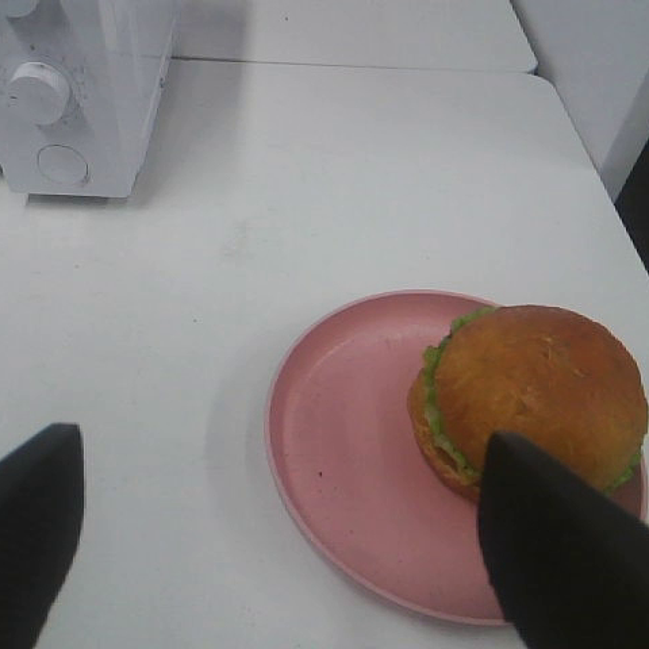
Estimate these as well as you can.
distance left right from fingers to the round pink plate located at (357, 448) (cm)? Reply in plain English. To line the gripper up with the round pink plate located at (357, 448), it needs to move 4.3 cm right.
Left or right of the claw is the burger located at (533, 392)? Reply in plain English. To line up with the burger located at (533, 392), the gripper must shift right.
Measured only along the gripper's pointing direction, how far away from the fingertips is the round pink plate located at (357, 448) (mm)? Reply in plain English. Moving straight along its axis, the tool tip reaches the level of the round pink plate located at (357, 448) after 230 mm.
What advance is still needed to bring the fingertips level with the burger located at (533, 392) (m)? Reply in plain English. Moving straight along its axis, the tool tip reaches the level of the burger located at (533, 392) after 0.174 m.
